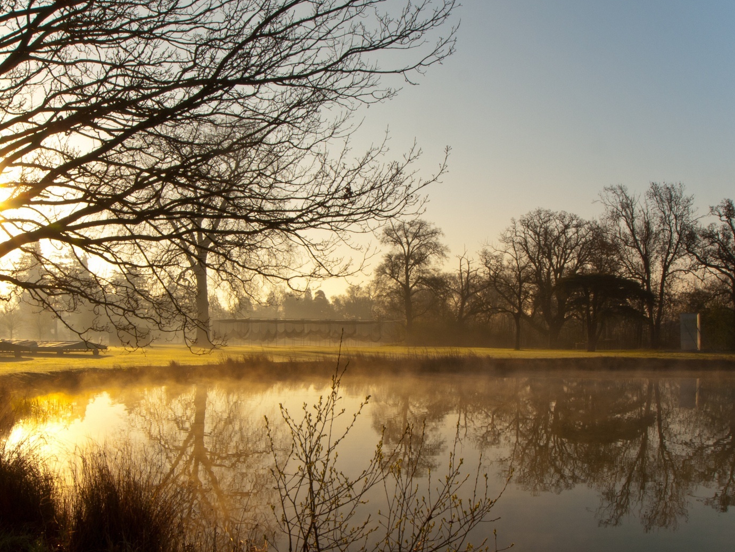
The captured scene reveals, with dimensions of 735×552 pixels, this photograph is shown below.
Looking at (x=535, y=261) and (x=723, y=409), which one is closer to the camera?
(x=723, y=409)

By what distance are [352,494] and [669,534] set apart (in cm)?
281

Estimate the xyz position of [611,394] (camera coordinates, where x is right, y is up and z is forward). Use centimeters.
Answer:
(594, -289, 1549)

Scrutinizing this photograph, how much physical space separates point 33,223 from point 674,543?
7.09 meters

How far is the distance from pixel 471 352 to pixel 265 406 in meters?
13.4

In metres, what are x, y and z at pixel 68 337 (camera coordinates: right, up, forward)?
(-33.48, -6.82, 71.15)

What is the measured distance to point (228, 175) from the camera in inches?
263

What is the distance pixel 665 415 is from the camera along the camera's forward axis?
12.2m

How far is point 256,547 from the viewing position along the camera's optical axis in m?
3.91

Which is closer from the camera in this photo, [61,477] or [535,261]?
[61,477]

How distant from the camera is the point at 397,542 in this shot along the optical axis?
11.8 feet

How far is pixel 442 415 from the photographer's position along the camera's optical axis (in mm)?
11367

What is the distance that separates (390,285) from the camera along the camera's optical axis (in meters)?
46.8

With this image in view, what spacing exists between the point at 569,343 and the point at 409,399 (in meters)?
30.6

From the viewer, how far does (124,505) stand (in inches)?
170

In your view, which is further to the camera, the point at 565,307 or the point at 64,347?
the point at 565,307

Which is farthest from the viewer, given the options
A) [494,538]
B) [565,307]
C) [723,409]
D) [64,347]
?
[565,307]

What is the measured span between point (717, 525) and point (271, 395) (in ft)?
30.9

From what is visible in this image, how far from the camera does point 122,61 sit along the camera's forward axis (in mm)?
6075

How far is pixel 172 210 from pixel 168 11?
6.10ft

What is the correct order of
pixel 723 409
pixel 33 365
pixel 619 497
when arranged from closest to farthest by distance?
1. pixel 619 497
2. pixel 723 409
3. pixel 33 365

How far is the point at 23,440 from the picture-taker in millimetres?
5819

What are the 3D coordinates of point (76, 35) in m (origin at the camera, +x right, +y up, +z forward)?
(-2.67, 2.21, 5.82)
